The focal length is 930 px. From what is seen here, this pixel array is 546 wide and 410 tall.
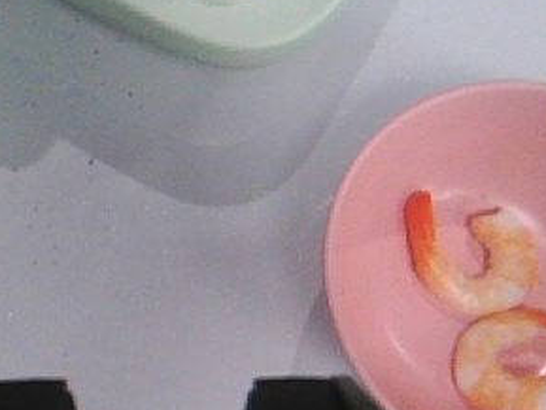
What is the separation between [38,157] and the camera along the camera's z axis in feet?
1.179

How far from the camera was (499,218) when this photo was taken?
1.199 feet

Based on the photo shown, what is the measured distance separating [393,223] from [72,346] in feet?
0.425

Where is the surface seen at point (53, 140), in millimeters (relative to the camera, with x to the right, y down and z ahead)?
(-87, -26, 362)

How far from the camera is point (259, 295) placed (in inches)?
14.22

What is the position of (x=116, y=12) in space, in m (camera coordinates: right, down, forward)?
(-0.056, -0.069, 0.329)

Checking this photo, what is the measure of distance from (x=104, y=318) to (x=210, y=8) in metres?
0.122

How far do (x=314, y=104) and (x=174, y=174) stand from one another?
2.54 inches

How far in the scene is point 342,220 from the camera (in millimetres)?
320

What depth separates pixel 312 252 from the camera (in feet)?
1.210

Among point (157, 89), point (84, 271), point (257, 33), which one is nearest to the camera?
point (257, 33)

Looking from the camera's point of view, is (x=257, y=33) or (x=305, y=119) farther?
(x=305, y=119)

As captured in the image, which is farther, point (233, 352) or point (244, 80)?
point (244, 80)

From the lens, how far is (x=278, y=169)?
0.375 m

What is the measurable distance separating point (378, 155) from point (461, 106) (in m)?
0.034

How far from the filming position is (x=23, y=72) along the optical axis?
36.7 centimetres

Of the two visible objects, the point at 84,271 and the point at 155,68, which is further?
the point at 155,68

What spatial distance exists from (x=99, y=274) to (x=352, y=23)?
149 mm

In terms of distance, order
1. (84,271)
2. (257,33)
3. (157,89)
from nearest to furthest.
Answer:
(257,33)
(84,271)
(157,89)

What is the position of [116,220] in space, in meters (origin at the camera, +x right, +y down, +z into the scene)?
(-0.061, 0.006, 0.359)

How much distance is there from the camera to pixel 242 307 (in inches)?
14.13

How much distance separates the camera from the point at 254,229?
36.7 cm

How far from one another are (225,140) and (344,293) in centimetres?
8.4
